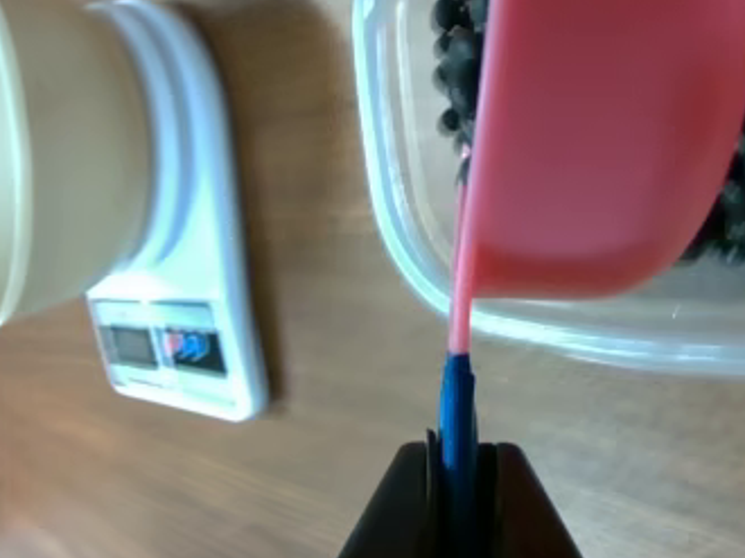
Should the hand be moved left or right to match up with the bowl @ [23, 107]?
[A] right [B] left
B
How far back from the lens is the bowl @ [23, 107]?
[A] 27.6 cm [B] 14.3 cm
A
Looking at the image, is the white scale @ [168, 303] situated on the gripper's left or right?
[A] left [B] right
A
how far forward must the claw go to be level with the white scale @ [168, 303]
[A] 37.2 cm [B] 25.5 cm
B
